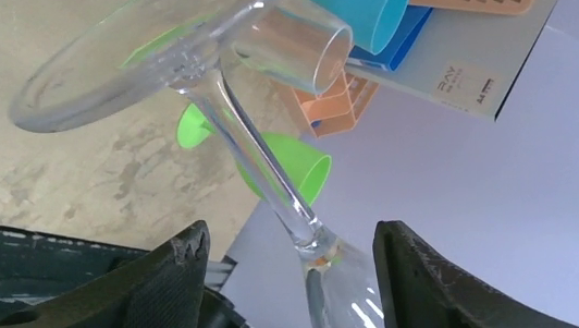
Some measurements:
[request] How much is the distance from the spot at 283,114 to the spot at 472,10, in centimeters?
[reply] About 33.9 cm apart.
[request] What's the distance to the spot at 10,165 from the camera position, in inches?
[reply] The spot at 10,165 sits about 15.1 in away.
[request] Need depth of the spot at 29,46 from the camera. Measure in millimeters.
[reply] Approximately 344 mm.
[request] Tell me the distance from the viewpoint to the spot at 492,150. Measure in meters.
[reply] 0.880 m or so.
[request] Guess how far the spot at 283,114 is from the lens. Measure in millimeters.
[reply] About 791 mm from the camera.
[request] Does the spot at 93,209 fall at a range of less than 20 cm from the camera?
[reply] No
